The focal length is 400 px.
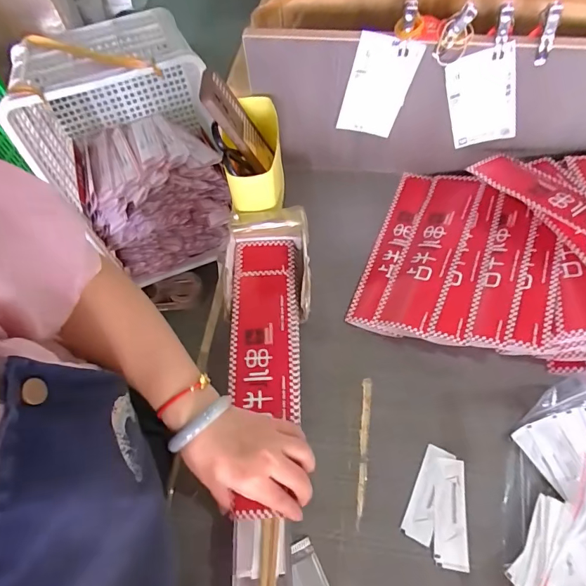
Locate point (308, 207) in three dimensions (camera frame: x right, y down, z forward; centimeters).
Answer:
(2.7, -14.8, 69.5)

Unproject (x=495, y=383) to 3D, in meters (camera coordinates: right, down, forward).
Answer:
(0.233, 0.104, 0.461)

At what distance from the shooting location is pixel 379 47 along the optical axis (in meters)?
0.47

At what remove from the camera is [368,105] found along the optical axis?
0.54 meters

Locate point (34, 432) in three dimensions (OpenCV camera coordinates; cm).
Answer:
(-14.1, 7.6, 22.0)

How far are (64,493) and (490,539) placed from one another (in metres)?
0.39

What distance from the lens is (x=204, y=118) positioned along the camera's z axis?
1.26 metres

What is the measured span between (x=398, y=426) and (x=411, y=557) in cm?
12.3

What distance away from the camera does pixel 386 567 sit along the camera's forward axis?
0.39 m

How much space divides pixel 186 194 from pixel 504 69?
0.87m

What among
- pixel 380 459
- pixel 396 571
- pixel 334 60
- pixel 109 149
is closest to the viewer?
pixel 396 571

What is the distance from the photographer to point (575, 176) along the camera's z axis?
526 millimetres

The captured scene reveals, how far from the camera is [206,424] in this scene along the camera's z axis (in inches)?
14.00

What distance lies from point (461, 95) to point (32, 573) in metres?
0.60

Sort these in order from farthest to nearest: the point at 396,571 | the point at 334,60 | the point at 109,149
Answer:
the point at 109,149
the point at 334,60
the point at 396,571

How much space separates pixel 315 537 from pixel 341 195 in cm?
49.2

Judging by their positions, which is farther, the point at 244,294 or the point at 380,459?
the point at 244,294

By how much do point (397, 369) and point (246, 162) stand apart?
336mm

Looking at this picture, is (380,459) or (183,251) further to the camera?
(183,251)

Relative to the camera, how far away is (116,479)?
26.3cm

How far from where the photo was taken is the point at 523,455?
42.1cm

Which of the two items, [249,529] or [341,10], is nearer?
[249,529]

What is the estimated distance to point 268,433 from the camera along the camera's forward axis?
373 mm
